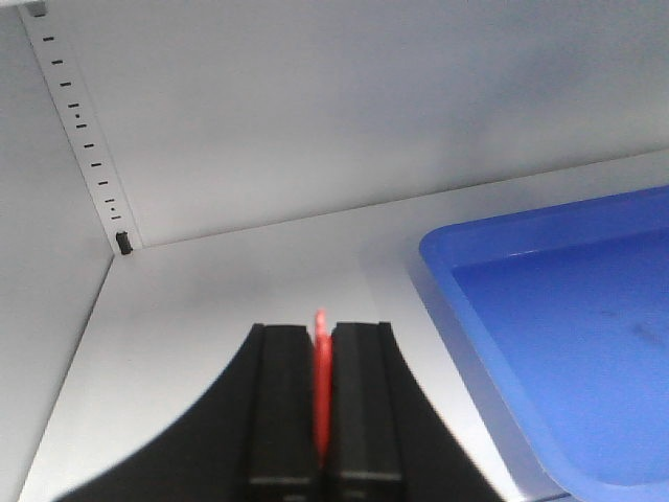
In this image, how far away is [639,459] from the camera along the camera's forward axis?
0.891 ft

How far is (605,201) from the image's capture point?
45.2 cm

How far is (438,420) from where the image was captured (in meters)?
0.08

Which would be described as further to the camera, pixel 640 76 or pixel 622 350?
pixel 640 76

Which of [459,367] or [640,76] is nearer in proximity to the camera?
[459,367]

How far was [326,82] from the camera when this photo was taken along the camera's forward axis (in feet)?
1.69

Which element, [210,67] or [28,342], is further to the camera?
[210,67]

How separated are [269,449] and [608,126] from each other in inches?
24.55

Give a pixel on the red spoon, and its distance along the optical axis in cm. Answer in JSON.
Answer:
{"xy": [323, 387], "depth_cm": 9.2}

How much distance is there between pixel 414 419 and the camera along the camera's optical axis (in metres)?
0.08

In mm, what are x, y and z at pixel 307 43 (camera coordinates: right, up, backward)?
(-14, 176, -494)

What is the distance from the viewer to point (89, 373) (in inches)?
15.66

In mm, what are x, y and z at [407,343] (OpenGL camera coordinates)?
(61, -83, -375)

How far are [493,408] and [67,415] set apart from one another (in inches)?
11.25

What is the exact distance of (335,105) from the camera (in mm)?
527

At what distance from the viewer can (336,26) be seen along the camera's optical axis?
492 millimetres

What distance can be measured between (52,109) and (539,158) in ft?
1.66

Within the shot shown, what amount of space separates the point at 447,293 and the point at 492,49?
287 millimetres
